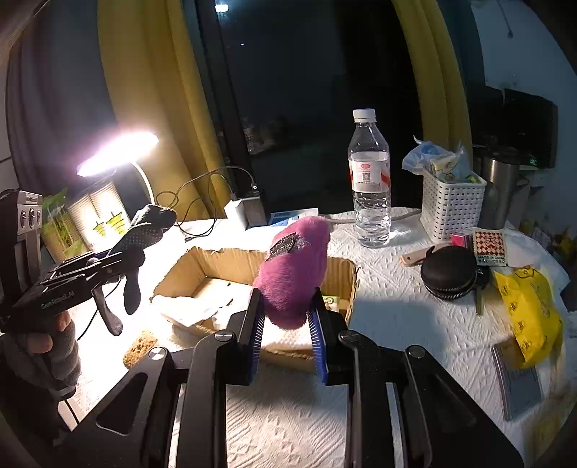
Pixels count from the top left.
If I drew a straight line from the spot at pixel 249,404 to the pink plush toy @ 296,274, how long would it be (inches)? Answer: The straight-line distance between the spot at pixel 249,404 and the pink plush toy @ 296,274 is 7.3in.
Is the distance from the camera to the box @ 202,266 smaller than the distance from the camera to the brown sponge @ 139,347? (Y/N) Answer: N.
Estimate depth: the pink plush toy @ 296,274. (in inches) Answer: The pink plush toy @ 296,274 sits 4.4in from the camera.
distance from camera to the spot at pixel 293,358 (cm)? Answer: Looking through the camera, the spot at pixel 293,358 is about 17.3cm away.
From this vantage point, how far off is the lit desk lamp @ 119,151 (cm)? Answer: From where the picture was taken, the lit desk lamp @ 119,151 is about 26.6cm away.
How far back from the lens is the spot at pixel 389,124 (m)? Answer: Seen from the camera, the spot at pixel 389,124 lies at a depth of 0.752m.
